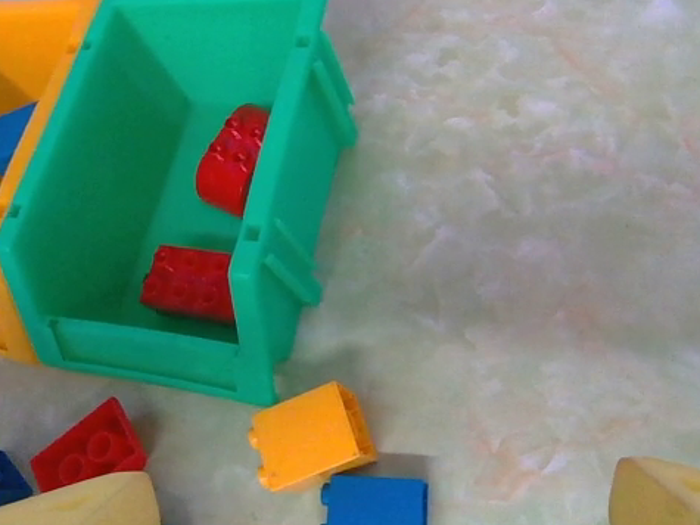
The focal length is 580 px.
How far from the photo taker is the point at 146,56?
30.8 cm

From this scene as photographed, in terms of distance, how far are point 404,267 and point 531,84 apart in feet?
0.39

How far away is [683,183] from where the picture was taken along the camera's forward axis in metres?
0.26

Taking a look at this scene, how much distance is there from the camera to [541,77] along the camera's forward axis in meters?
0.30

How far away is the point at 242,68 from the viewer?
0.31m

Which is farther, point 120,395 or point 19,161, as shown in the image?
point 120,395

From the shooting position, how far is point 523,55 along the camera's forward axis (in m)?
0.30

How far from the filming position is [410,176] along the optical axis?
29.5 cm

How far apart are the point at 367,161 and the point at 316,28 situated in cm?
8.0

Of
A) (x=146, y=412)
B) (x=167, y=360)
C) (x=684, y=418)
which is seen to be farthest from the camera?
(x=146, y=412)

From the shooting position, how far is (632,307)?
0.790 feet

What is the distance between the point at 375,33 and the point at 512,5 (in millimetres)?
79

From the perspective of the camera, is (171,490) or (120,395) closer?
(171,490)

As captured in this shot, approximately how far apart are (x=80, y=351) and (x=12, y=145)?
0.14 metres

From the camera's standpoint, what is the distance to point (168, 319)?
0.30 m

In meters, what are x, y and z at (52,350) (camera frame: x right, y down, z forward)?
(-0.136, 0.040, 0.265)

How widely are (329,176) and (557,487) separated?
17.9 cm

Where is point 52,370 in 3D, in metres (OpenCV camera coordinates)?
(-0.159, 0.058, 0.309)

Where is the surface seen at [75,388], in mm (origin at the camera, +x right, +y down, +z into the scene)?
(-142, 66, 301)

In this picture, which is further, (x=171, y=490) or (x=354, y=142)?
(x=354, y=142)

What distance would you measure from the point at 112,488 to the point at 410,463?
0.18 metres

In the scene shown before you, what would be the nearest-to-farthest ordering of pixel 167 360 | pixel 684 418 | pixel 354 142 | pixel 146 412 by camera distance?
pixel 684 418 < pixel 167 360 < pixel 146 412 < pixel 354 142

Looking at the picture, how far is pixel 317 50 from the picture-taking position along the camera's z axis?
0.24m
